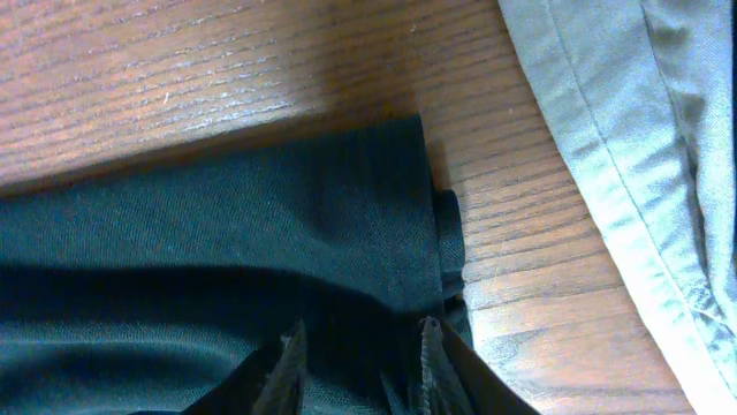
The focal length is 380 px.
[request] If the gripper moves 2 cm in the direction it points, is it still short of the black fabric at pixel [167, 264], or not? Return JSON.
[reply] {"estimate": true}
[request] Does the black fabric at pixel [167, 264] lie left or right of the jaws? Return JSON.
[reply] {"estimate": "left"}
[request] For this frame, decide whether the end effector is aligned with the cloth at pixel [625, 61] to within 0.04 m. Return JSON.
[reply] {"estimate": false}
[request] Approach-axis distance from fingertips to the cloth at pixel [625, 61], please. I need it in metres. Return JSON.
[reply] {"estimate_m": 0.045}
